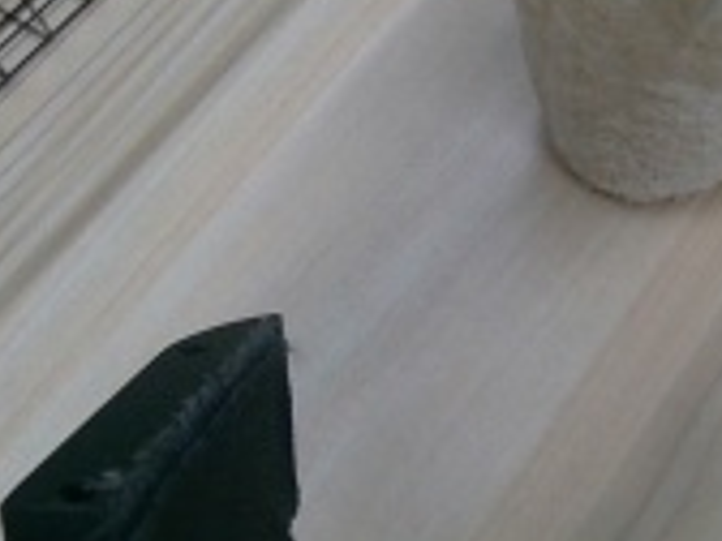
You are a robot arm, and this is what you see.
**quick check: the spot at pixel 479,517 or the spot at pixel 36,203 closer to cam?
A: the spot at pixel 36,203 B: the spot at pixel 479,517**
B: the spot at pixel 479,517

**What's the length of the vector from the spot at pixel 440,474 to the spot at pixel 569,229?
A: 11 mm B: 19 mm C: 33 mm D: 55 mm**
D: 55 mm

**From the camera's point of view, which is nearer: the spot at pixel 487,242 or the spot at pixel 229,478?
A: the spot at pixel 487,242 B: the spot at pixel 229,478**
B: the spot at pixel 229,478

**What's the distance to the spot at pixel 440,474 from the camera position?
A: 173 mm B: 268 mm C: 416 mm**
A: 173 mm

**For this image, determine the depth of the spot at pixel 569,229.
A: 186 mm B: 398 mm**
A: 186 mm

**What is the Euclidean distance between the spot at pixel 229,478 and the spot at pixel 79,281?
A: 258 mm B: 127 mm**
B: 127 mm

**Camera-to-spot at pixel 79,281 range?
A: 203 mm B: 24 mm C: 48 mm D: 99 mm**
A: 203 mm

